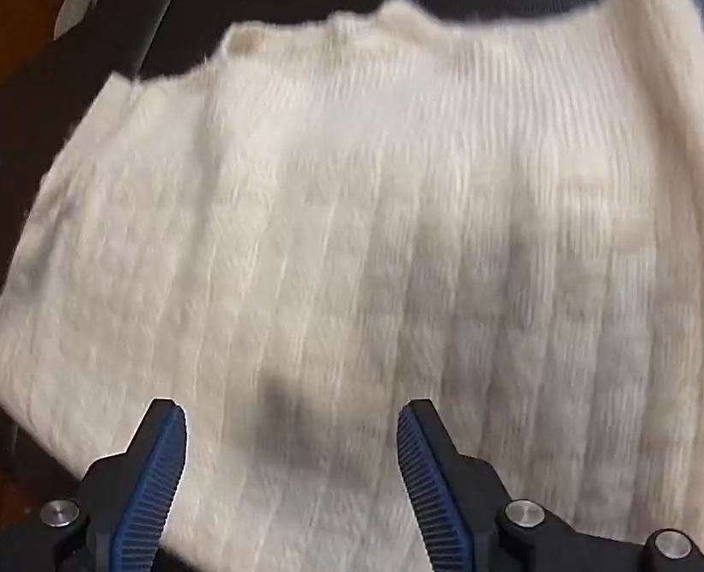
<question>Looking at this photo, what's the depth of the surface at x=438, y=494? Report lengths in inches.</question>
<answer>The depth is 3.9 inches.</answer>
<question>How far does the camera sit from the surface at x=508, y=569? Report lengths in inches.</question>
<answer>Its depth is about 3.2 inches.</answer>
<question>Give the depth of the surface at x=270, y=145 relative to the camera. Report lengths in inches.</question>
<answer>9.4 inches from the camera.</answer>
<question>Estimate how far the surface at x=270, y=145 lies from the surface at x=478, y=139 in the physical scene. Report lengths in inches.</question>
<answer>Somewhere around 4.0 inches.</answer>
<question>So how far away from us is the surface at x=478, y=139 in this picture? Report lengths in inches.</question>
<answer>Looks like 7.3 inches.</answer>
<question>Would the surface at x=621, y=365 be farther from the viewpoint than the surface at x=566, y=100? Reply YES or NO.</question>
<answer>NO</answer>
